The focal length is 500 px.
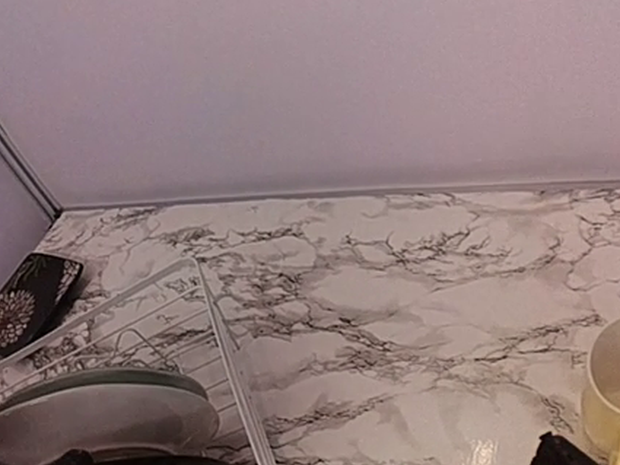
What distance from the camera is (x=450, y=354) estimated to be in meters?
0.44

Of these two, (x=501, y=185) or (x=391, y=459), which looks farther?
(x=501, y=185)

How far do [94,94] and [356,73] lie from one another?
1.374 ft

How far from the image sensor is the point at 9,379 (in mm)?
632

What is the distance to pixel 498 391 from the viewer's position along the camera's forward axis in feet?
1.31

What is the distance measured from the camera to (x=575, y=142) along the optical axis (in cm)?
51.0

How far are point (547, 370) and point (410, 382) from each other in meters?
0.12

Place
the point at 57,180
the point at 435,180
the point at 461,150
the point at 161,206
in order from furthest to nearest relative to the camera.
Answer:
the point at 57,180, the point at 161,206, the point at 435,180, the point at 461,150

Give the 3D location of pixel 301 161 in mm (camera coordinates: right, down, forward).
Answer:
(-12, -96, 674)

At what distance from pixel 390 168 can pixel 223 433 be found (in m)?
0.38

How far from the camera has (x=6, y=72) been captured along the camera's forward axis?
2.407 feet

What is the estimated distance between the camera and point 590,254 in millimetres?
458

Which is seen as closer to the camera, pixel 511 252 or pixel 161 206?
pixel 511 252

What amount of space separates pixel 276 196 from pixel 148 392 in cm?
43.4

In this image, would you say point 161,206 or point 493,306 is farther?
point 161,206

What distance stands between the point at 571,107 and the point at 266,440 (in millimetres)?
459

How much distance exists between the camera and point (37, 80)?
0.72 metres

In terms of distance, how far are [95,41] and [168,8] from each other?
0.15 m

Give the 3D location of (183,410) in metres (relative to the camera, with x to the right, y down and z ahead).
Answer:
(-0.093, 0.130, 0.345)

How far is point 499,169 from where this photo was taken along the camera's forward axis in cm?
57.3

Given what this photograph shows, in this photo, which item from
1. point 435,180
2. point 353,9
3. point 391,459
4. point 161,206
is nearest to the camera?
point 391,459

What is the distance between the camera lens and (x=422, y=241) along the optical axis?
1.826 ft

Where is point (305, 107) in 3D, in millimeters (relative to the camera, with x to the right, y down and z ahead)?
(-5, -154, 607)
